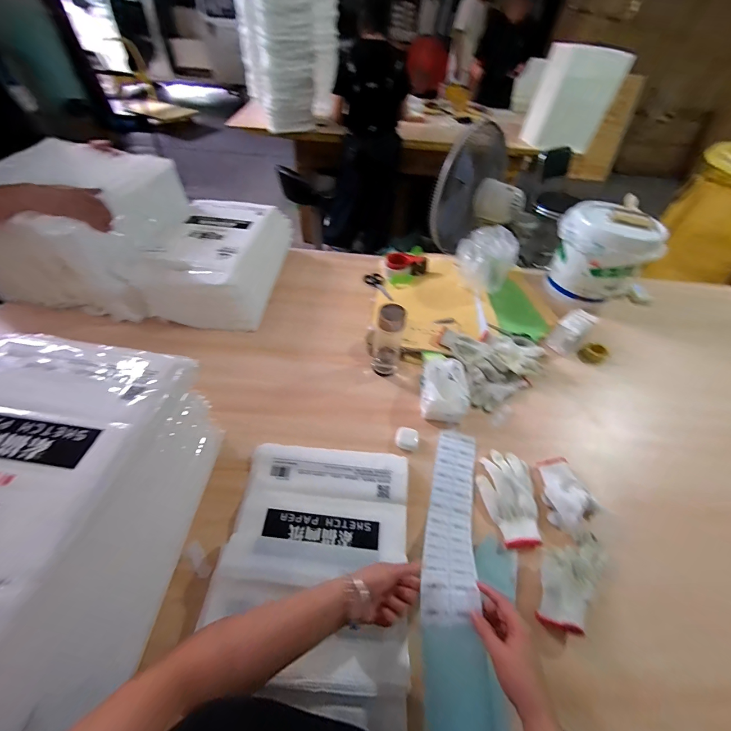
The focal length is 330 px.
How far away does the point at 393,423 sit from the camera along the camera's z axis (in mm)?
746

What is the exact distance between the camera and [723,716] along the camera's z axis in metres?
0.47

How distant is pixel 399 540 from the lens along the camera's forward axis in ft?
1.90

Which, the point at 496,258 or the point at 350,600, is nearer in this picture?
the point at 350,600

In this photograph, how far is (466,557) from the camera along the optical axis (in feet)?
1.73

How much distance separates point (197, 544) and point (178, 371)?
310 mm

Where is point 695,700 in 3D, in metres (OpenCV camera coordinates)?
(0.488, 0.494, 0.482)

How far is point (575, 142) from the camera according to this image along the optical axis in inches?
80.35

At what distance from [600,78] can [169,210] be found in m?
2.35

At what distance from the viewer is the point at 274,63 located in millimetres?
1836

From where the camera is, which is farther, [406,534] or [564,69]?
[564,69]

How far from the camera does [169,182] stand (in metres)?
1.01

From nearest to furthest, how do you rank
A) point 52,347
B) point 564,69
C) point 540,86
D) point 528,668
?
point 528,668
point 52,347
point 564,69
point 540,86

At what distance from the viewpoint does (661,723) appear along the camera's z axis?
44.1 centimetres

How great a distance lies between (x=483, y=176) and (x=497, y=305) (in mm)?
457

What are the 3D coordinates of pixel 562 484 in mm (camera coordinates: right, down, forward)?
(398, 240, 661)

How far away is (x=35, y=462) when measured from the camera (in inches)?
14.95

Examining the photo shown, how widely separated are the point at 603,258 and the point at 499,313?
32.2 cm

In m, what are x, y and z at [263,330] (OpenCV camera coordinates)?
(-0.288, -0.100, 0.939)

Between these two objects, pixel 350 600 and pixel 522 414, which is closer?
pixel 350 600

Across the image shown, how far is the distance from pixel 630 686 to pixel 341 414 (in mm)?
631

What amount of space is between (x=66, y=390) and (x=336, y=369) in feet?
1.71

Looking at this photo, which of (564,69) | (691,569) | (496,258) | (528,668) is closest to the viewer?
(528,668)
